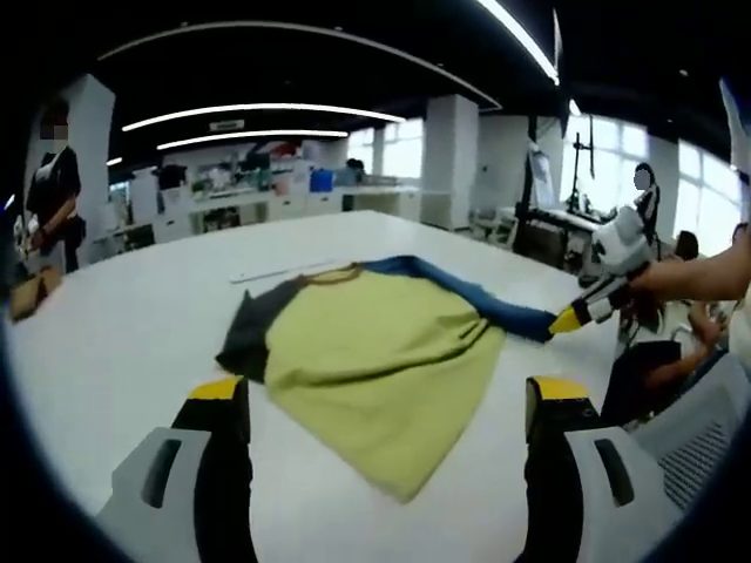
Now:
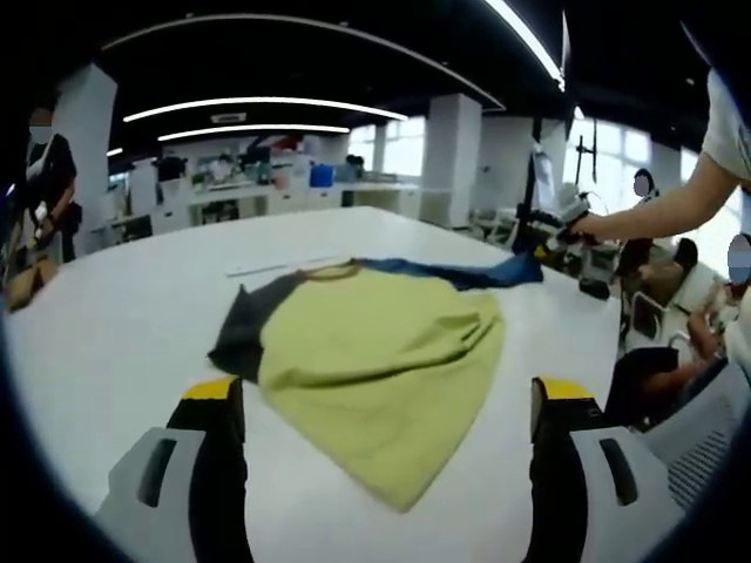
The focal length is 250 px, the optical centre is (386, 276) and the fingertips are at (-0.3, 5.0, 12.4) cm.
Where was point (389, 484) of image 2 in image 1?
[392, 477]
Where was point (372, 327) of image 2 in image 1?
[374, 328]
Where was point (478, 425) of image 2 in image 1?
[476, 420]
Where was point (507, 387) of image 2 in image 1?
[506, 382]
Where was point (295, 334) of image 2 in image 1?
[299, 336]
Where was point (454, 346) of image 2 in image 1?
[453, 344]
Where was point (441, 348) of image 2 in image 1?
[441, 346]
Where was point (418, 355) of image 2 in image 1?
[418, 353]
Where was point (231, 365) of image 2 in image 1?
[238, 367]
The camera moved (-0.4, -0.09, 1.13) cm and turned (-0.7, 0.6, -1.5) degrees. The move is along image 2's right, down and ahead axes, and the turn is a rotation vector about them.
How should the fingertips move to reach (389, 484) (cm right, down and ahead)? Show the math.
In image 1: (392, 477)
Lens distortion: too large to triangulate
Depth ≈ 13.6 cm
Right of the camera ≈ 0.2 cm
Down from the camera ≈ 15.2 cm
From the fingertips = (right, down, depth) - fingertips = (0.2, 15.2, 13.6) - (-0.3, 5.0, 12.4) = (0.5, 10.2, 1.2) cm
Between the fingers? no
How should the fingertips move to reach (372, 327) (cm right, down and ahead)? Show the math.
In image 1: (374, 328)
Lens distortion: small
Without the rotation = (374, 328) rotated by (0.7, -0.6, 1.5) degrees = (370, 324)
Shift in y = 324 - 327 = -3 px, too small to triangulate
Depth ≈ 32.5 cm
Right of the camera = (x - centre x) * depth / focal length = (372 - 386) * 32.5 / 250 = -1.8 cm
Down from the camera = (y - centre y) * depth / focal length = (327 - 276) * 32.5 / 250 = 6.6 cm
From the fingertips = (right, down, depth) - fingertips = (-1.8, 6.6, 32.5) - (-0.3, 5.0, 12.4) = (-1.5, 1.6, 20.1) cm
Between the fingers? no
